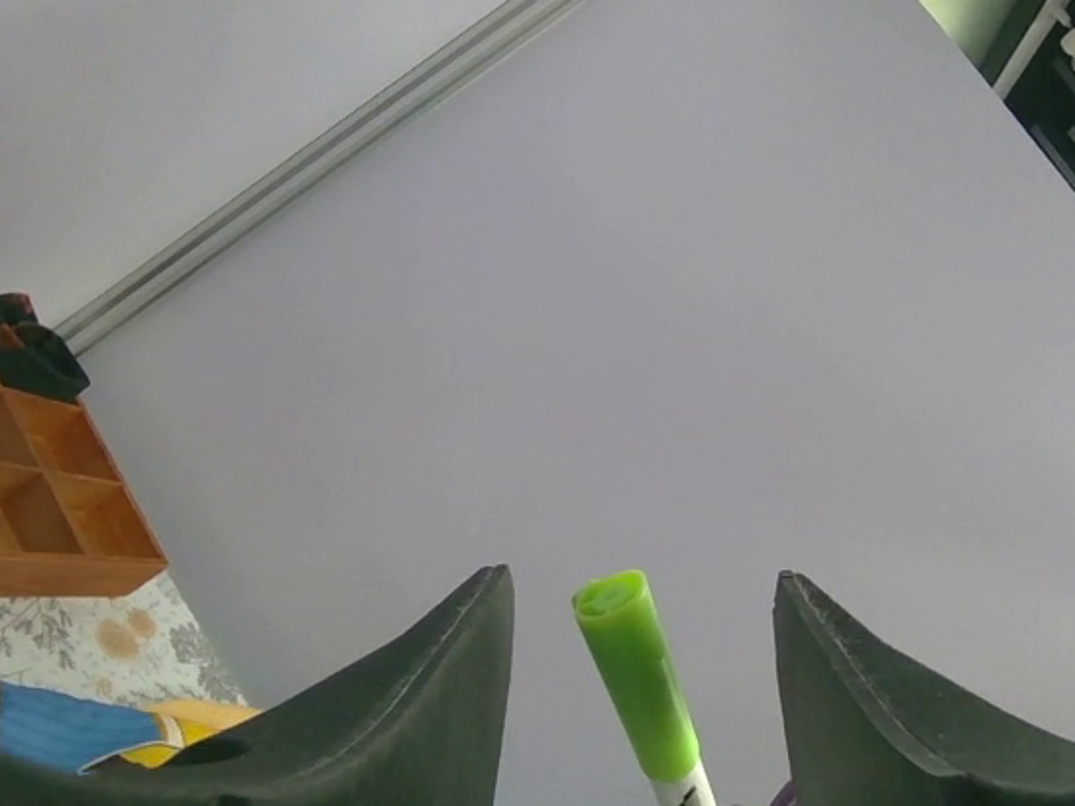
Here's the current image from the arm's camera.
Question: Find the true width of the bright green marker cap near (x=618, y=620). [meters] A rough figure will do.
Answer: 0.01 m

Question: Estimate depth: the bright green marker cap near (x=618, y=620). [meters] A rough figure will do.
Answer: 0.13 m

